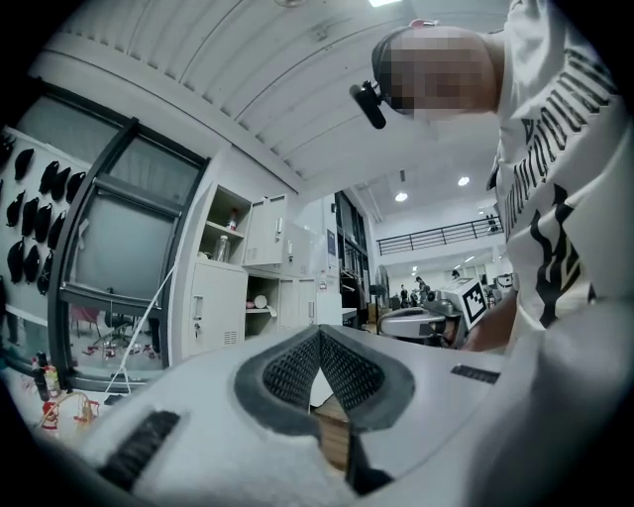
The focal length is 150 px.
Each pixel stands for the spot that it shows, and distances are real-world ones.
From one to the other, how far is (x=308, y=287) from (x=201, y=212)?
2.477 ft

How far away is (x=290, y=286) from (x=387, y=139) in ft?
6.064

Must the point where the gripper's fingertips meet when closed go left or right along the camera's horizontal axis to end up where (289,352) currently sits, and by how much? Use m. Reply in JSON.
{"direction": "left", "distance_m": 0.024}

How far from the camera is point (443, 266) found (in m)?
5.719

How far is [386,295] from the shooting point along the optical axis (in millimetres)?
2098

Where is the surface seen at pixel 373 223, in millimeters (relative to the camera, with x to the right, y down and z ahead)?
(2741, -1430, 6894)

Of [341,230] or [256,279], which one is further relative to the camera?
[341,230]

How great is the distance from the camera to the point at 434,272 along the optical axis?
232.71 inches

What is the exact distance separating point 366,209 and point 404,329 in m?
6.334

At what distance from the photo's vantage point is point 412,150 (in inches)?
53.43

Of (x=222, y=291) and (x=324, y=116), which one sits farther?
(x=324, y=116)

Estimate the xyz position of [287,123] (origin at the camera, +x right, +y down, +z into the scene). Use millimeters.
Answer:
(-309, -1367, 1269)

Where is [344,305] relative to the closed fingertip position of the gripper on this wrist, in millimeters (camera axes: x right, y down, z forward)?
(485, 909, 2506)

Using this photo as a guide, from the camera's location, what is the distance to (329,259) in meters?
2.608

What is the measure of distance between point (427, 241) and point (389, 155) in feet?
18.695

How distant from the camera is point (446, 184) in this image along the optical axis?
14.464 ft

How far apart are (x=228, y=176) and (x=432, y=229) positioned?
23.835 ft

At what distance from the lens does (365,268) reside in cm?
537.6

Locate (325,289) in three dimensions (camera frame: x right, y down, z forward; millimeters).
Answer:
(83, 373, 1484)

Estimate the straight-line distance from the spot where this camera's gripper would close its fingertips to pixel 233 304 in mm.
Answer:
767

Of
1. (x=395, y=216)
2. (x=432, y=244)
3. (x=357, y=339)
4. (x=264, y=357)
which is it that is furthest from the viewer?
(x=395, y=216)

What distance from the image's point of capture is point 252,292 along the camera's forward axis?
116.8cm

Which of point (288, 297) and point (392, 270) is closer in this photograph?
point (288, 297)

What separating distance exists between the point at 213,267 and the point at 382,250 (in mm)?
6922

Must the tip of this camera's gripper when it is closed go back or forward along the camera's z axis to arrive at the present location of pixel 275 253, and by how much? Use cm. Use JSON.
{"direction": "forward", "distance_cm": 63.5}

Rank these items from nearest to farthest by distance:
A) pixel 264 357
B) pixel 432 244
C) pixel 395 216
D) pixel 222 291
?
pixel 264 357
pixel 222 291
pixel 432 244
pixel 395 216

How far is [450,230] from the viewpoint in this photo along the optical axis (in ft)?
16.834
